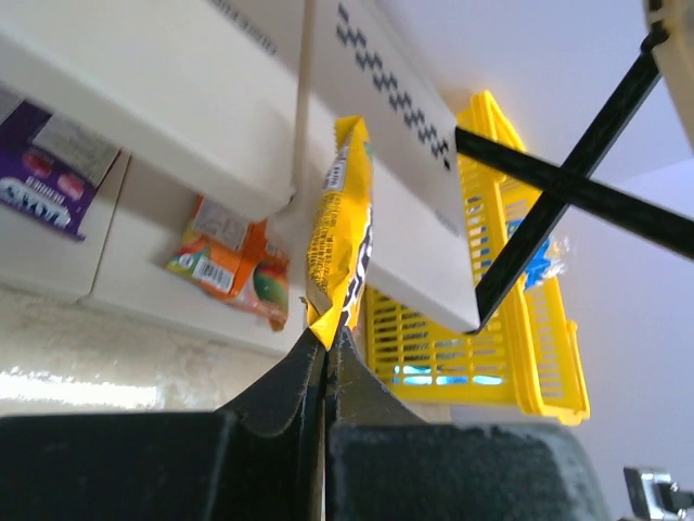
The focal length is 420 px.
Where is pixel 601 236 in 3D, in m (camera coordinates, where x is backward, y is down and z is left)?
(-0.800, -0.053, -0.472)

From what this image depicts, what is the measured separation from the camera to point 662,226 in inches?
12.51

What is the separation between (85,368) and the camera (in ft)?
1.044

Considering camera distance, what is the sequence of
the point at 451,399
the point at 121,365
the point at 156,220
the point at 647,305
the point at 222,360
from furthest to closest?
the point at 647,305, the point at 451,399, the point at 222,360, the point at 156,220, the point at 121,365

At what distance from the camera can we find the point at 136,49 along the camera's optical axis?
14.9 centimetres

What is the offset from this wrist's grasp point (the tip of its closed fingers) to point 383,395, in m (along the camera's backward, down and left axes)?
(0.062, 0.002, -0.014)

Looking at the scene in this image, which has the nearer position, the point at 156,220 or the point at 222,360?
the point at 156,220

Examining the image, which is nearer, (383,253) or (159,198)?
(383,253)

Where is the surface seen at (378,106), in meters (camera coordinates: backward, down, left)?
(-0.320, -0.119, -0.019)

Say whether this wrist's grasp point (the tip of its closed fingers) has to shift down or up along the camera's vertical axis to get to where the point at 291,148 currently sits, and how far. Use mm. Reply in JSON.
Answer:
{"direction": "up", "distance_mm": 82}

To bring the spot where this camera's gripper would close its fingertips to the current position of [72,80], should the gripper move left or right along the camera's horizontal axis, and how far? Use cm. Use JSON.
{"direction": "left", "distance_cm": 7.9}

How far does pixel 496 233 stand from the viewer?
1.705 feet

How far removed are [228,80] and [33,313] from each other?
23.8 cm

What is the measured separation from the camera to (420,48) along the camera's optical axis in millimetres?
554

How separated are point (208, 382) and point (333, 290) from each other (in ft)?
1.059

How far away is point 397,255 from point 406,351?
324mm

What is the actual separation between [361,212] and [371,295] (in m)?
0.495

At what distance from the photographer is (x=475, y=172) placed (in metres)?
0.568

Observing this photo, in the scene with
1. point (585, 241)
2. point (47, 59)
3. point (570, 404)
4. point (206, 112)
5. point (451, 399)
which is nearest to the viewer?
point (47, 59)

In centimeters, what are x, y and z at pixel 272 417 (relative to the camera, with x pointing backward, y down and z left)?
(-7.2, 2.6, 1.4)

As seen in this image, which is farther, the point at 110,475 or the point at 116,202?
the point at 116,202

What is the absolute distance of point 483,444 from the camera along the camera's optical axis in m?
0.033

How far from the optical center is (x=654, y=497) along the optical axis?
14.04 inches

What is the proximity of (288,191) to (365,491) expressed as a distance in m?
0.181

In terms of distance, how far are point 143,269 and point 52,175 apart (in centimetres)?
9.5

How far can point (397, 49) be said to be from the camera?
37.4cm

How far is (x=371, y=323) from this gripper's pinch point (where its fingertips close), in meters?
0.484
